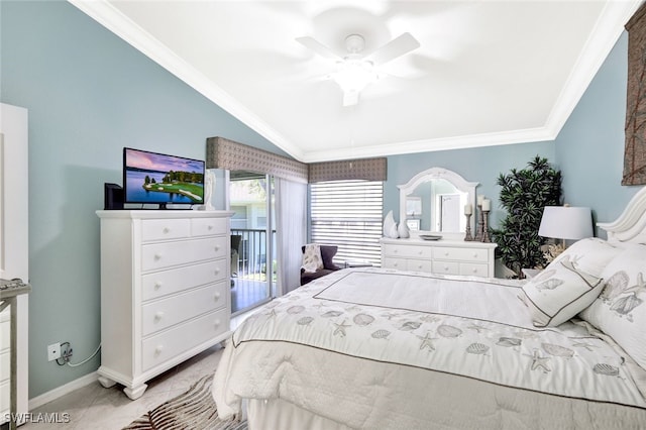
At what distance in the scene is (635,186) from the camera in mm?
1719

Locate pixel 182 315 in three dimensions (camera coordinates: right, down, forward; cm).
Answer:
(-118, 84, 243)

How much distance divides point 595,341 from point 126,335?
2.77m

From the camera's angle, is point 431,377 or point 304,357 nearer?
point 431,377

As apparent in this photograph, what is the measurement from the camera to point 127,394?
2.11m

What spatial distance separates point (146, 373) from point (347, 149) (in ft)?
12.7

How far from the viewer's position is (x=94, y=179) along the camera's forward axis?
7.86 feet

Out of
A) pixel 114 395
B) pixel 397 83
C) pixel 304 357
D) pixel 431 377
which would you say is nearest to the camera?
pixel 431 377

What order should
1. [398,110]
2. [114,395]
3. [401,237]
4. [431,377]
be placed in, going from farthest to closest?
[401,237] → [398,110] → [114,395] → [431,377]

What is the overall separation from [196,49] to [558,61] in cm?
327

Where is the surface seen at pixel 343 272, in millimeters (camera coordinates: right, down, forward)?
(182, 502, 2547)

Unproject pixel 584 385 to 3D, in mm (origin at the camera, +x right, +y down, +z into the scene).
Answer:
(889, 577, 982)

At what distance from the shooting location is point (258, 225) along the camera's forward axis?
4.57 metres

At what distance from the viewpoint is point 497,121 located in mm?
3613

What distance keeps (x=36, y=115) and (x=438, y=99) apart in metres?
3.61

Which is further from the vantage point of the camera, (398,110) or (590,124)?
(398,110)

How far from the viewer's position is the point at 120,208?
2.42m

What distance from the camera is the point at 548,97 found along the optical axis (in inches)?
120

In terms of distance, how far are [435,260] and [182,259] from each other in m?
3.08

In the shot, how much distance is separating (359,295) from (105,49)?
9.46 ft

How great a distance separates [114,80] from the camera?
2508 mm

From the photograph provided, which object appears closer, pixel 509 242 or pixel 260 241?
pixel 509 242

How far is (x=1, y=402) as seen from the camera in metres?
1.75
